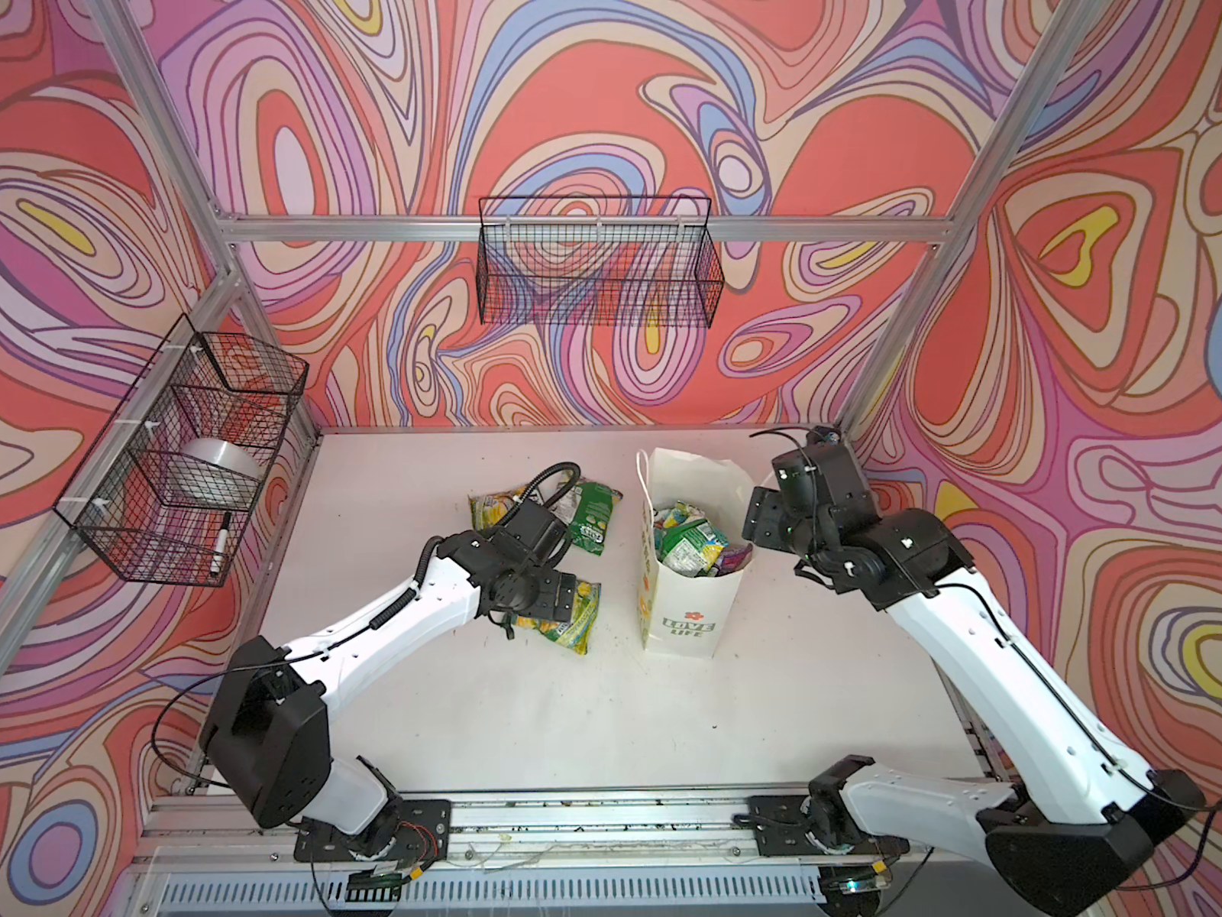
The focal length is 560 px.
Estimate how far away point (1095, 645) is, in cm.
69.5
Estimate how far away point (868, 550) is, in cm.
47.2
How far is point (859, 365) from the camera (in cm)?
117.0
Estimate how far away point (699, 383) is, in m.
1.202
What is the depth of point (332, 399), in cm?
121.5
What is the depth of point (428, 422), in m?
1.257
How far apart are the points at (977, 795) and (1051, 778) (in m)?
0.132
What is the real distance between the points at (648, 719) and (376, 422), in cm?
84.2
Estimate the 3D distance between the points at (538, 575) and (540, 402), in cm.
56.9
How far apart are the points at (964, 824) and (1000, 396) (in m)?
0.638
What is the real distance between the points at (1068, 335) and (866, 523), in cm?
49.3
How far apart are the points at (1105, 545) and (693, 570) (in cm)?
48.8
